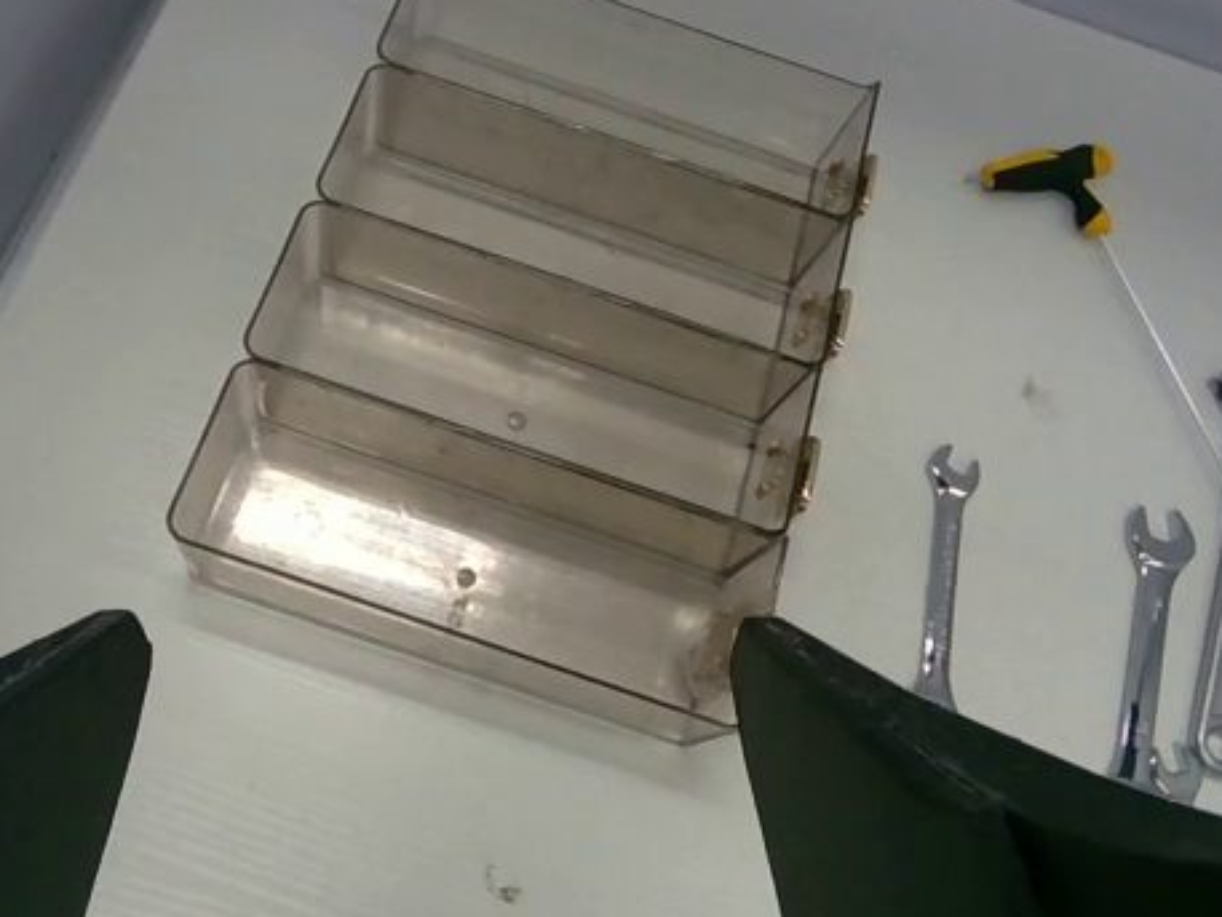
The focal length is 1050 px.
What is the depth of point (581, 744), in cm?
43.2
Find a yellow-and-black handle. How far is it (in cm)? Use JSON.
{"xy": [1030, 172], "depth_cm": 54.2}
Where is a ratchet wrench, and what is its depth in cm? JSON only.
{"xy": [953, 487], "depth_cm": 48.9}
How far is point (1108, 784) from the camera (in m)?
0.085
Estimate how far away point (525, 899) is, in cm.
41.0
